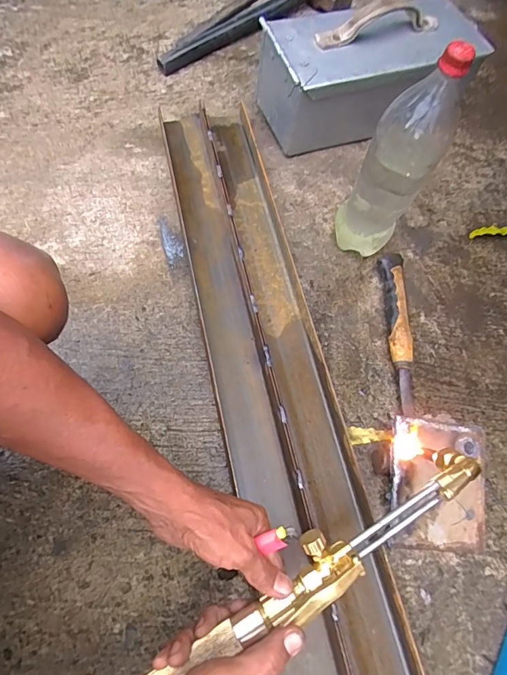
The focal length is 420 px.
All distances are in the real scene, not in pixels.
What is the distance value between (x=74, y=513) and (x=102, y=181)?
0.536 metres

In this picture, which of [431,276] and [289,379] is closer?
[289,379]

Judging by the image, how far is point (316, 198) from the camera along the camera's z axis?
70.9cm

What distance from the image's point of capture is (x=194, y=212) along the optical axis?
2.183 ft

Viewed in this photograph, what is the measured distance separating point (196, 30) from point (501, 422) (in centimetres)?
91.2

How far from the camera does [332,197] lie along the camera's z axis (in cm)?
71.5

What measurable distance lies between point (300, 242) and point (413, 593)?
1.641ft

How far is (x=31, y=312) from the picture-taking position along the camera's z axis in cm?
31.6

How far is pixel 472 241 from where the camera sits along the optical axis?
710mm

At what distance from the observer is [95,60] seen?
0.850m

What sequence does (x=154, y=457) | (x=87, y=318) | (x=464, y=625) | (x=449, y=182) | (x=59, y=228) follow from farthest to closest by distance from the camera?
(x=449, y=182), (x=59, y=228), (x=87, y=318), (x=464, y=625), (x=154, y=457)

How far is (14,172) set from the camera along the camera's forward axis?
73.8 cm

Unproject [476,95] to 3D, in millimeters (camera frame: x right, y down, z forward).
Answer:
(441, -478, 861)

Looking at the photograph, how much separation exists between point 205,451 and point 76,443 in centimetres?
25.6

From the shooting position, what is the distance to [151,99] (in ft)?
2.654

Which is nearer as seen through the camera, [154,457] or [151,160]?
[154,457]

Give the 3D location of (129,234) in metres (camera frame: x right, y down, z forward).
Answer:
(-0.201, -0.166, 0.680)

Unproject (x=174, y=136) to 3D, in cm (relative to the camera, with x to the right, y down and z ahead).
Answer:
(-14.0, -35.3, 74.8)

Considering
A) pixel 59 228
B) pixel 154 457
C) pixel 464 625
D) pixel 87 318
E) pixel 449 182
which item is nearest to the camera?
pixel 154 457

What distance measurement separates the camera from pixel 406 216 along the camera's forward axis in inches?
27.90

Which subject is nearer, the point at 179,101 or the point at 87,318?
the point at 87,318

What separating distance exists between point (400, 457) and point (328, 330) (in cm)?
20.2

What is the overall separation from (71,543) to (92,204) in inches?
20.61
